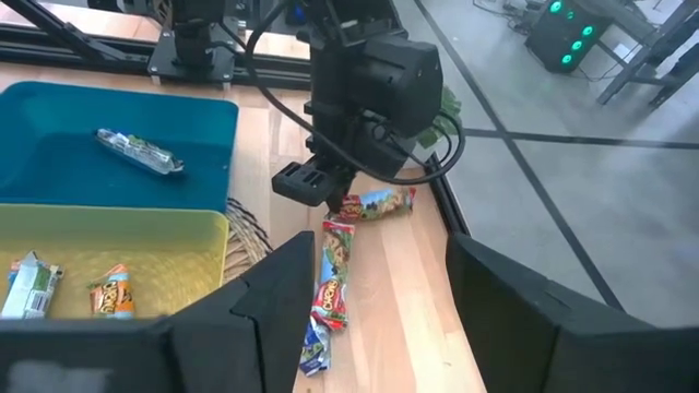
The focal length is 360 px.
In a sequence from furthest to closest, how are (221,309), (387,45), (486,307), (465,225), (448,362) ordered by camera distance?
1. (465,225)
2. (448,362)
3. (387,45)
4. (486,307)
5. (221,309)

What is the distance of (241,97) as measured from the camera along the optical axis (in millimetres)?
581

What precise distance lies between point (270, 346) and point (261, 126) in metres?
0.516

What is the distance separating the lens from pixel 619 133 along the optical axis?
2573 millimetres

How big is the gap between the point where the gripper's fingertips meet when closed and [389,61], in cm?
21.4

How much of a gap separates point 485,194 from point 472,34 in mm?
1982

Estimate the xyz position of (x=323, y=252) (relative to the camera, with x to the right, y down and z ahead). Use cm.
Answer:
(-3.0, 6.7, 41.6)

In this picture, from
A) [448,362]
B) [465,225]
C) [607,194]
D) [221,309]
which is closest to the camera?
[221,309]

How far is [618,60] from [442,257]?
3.326m

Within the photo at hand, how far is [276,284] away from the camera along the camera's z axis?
0.232 ft

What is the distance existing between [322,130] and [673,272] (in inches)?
88.62

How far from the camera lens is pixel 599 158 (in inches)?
90.42

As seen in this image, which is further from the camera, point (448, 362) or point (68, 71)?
point (68, 71)

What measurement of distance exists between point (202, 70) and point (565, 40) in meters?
3.311

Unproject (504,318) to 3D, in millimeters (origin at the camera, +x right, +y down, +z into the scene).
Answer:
(33, 26, 74)

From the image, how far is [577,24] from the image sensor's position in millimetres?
2830

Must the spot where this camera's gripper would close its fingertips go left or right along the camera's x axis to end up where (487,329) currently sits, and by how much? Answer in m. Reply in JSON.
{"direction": "right", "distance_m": 0.021}

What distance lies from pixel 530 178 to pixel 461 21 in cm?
200.5

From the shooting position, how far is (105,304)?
311mm

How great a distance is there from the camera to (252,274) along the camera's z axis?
75 millimetres

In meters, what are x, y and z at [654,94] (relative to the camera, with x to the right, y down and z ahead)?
(2.738, -0.910, 3.127)

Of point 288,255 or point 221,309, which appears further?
point 288,255

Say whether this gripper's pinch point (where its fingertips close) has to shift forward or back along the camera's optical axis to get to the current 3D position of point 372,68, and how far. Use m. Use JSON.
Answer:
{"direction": "forward", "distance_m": 0.180}

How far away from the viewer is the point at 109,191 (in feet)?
1.358

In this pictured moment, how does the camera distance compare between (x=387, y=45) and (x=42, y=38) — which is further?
(x=42, y=38)

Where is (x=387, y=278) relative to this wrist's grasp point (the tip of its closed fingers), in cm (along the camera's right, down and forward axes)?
(3.5, 8.1, 31.7)

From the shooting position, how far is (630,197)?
211.6 cm
